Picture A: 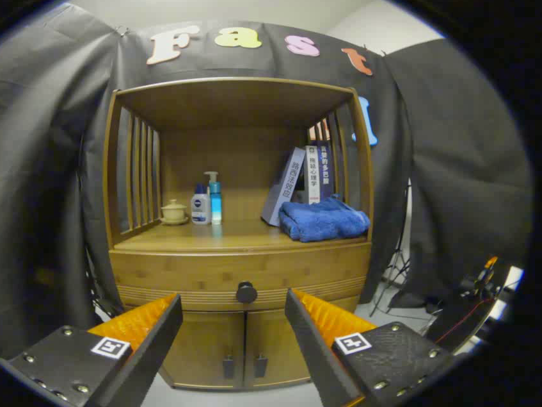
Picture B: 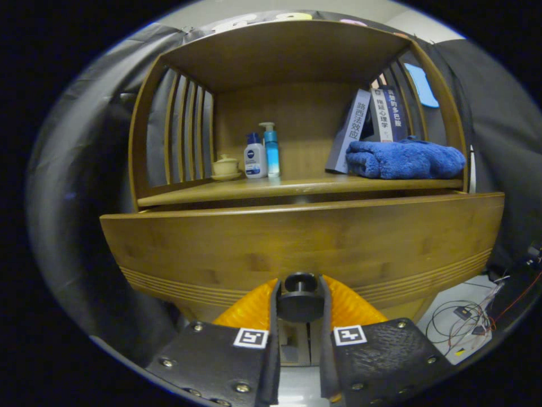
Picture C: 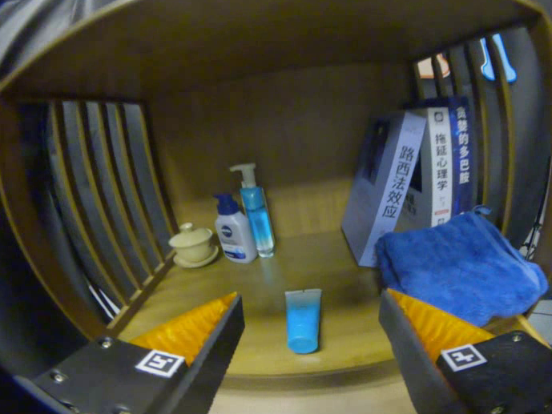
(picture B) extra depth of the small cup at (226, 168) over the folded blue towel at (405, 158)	29.8cm.
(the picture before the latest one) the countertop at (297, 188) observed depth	21.1cm.
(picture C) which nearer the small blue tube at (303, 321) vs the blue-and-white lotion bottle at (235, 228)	The small blue tube.
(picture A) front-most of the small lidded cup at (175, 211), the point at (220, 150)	The small lidded cup at (175, 211).
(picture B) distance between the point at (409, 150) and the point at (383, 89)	29.1cm.
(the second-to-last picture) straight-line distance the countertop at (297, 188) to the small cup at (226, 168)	32.0cm.
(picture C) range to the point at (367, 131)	44.4cm.
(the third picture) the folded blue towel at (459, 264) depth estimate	23.0cm.
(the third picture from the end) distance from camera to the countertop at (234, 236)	45.8cm.
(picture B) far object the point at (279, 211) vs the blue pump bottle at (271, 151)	The blue pump bottle at (271, 151).
